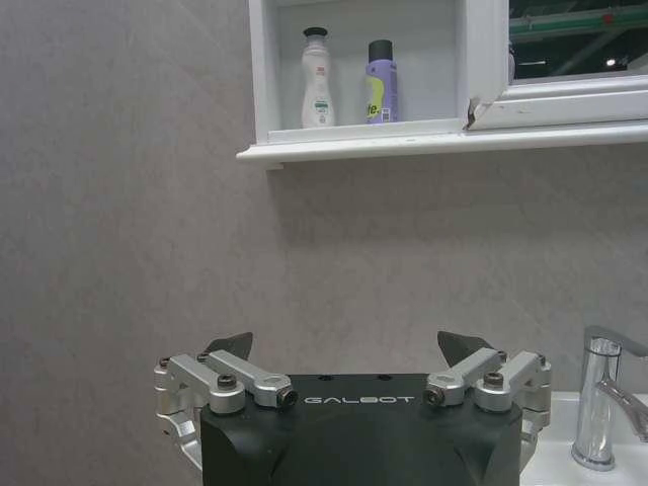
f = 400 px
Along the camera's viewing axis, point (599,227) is 58.2 cm out.
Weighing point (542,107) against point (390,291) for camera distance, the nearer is point (542,107).
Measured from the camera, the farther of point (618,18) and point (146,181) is point (146,181).
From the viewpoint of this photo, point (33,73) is 68.6 cm away.
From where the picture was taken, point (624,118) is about 47.3 cm away.
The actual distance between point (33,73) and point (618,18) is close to 90.4 cm.
